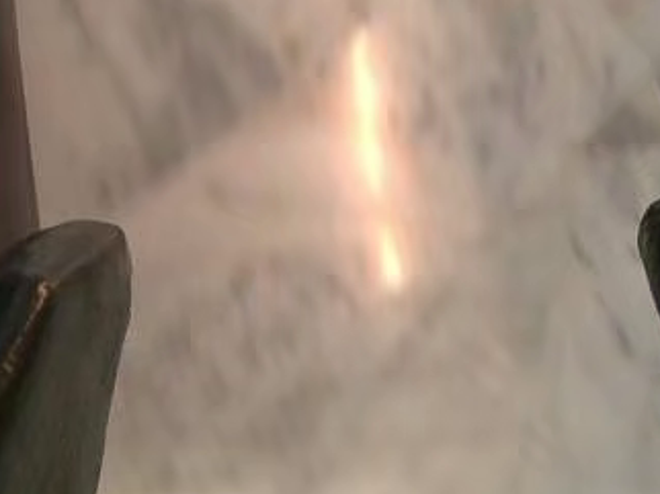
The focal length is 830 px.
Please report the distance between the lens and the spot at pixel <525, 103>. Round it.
0.84 m
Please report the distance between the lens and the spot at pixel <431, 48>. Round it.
0.83 m
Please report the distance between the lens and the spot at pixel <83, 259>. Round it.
0.08 m
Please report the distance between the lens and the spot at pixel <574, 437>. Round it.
0.82 m
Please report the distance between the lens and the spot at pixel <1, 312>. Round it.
0.07 m
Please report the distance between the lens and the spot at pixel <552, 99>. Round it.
0.85 m
